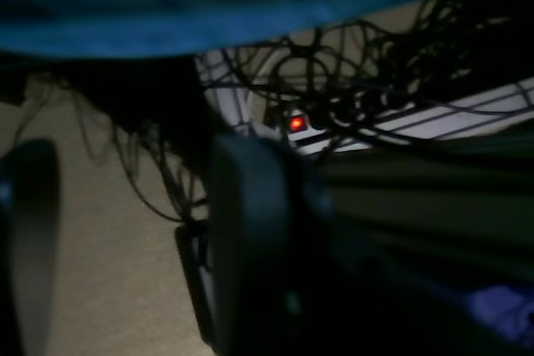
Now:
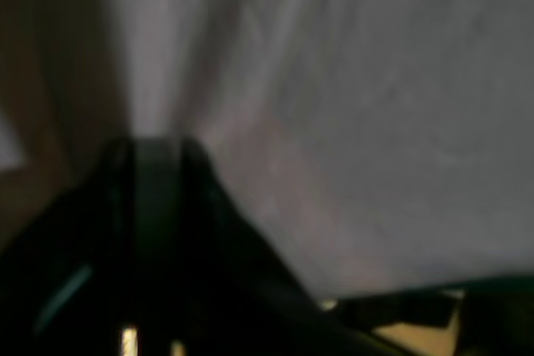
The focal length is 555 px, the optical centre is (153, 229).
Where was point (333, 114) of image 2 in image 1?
out of view
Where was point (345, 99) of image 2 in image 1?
out of view
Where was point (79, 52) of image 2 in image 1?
out of view
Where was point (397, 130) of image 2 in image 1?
out of view
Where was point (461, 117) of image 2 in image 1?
out of view
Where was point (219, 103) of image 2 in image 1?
out of view
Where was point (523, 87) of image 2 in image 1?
out of view
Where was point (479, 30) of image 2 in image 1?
out of view
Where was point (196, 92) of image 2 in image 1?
out of view
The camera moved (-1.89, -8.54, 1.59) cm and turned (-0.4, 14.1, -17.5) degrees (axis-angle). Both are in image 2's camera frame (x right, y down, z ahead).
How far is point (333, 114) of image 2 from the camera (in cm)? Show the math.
Same point in image 1: out of view, so can't triangulate
Depth ~ 14.8 cm
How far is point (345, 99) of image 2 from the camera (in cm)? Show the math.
Same point in image 1: out of view, so can't triangulate
Depth ~ 14.8 cm
